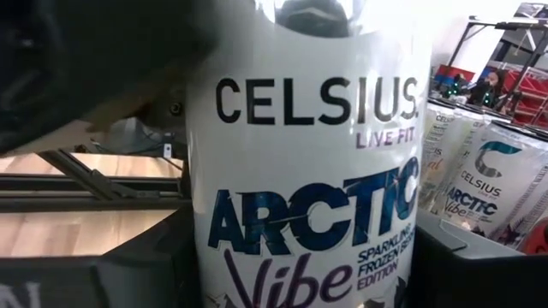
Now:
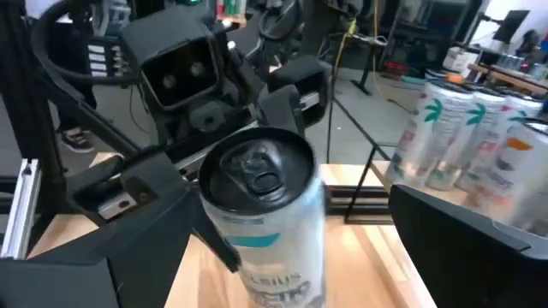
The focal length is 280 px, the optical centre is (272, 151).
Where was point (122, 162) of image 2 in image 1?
moved
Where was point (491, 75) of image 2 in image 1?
hidden
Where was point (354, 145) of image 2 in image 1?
hidden
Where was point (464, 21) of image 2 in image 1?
hidden
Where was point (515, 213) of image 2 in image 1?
hidden
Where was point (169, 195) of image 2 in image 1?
on the gripper
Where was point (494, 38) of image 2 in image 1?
hidden
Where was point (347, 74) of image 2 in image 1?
hidden
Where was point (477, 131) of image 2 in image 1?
hidden
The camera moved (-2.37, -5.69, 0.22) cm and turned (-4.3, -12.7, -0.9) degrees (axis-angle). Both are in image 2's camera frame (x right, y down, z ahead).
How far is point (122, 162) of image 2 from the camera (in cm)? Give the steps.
Same point in image 1: it moved, so can't triangulate
Depth: about 16.4 cm
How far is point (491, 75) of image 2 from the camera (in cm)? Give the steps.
Same point in image 1: hidden, so can't triangulate
Depth: about 306.3 cm
